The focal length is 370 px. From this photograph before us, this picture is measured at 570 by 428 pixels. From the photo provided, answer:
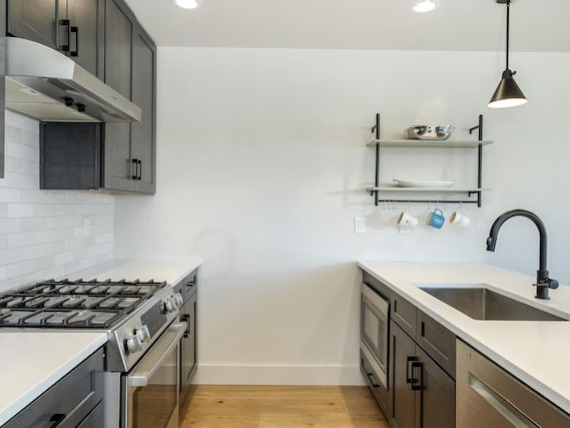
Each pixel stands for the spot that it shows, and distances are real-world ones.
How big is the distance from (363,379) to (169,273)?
63.2 inches

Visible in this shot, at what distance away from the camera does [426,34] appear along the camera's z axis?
2498mm

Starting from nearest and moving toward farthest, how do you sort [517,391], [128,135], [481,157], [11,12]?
[517,391]
[11,12]
[128,135]
[481,157]

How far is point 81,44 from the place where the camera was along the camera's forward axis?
1.62 m

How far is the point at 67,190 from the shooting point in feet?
6.73

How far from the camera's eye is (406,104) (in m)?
2.76

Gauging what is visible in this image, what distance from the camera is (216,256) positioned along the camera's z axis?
2731 mm

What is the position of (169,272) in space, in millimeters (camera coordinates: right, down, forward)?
(-689, 347, 2221)

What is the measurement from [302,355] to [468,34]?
2.48m

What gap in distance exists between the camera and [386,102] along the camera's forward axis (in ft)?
9.06

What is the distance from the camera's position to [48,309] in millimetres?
1321

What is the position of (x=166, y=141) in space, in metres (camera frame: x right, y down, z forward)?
(-0.86, -0.53, 2.71)

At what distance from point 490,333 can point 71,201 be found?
223cm

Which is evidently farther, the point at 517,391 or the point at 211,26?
the point at 211,26

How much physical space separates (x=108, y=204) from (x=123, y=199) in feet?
0.38

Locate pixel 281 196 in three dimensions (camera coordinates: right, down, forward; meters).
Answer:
(-0.02, -0.12, 2.74)

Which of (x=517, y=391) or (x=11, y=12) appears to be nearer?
(x=517, y=391)

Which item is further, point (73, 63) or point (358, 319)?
point (358, 319)

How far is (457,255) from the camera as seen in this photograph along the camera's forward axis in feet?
9.10

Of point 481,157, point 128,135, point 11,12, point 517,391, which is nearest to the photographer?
point 517,391

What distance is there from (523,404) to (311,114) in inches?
87.0

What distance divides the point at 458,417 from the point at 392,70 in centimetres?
230

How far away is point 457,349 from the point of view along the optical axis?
128 cm
